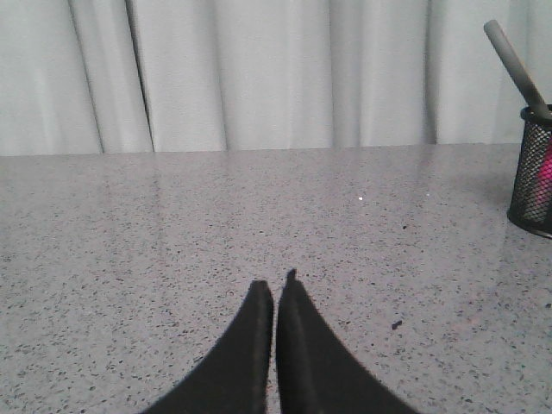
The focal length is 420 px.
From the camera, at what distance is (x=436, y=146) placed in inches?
24.75

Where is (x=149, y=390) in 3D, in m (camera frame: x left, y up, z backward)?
(0.063, -0.100, -0.215)

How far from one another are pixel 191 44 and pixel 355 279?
405 mm

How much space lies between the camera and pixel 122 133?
2.011ft

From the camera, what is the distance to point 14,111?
595 millimetres

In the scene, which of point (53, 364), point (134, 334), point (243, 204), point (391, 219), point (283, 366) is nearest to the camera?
point (283, 366)

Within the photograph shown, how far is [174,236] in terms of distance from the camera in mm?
373

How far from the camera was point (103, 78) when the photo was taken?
0.584m

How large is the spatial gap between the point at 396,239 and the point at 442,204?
0.315 feet

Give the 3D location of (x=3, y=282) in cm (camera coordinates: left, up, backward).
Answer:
(19.8, -6.7, -31.3)

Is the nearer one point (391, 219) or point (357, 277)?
point (357, 277)

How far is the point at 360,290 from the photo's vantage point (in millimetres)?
290

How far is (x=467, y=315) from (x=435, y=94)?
44.3 cm

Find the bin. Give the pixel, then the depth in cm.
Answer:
(535, 172), 35.6 cm

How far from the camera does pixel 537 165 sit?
353mm

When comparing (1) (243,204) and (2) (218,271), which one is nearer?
(2) (218,271)

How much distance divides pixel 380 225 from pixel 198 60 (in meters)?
0.346

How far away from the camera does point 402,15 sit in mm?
579
